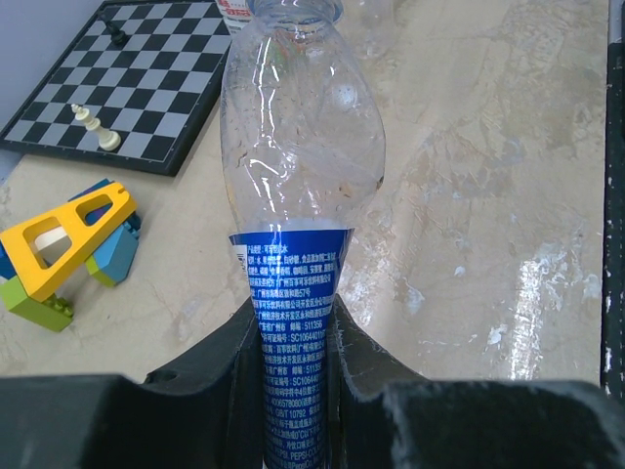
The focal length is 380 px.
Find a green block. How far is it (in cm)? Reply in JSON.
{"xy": [94, 271], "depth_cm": 36.5}
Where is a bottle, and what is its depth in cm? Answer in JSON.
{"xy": [305, 144], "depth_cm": 10.5}
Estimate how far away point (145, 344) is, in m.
0.361
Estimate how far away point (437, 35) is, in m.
0.462
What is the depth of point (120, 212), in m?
0.385
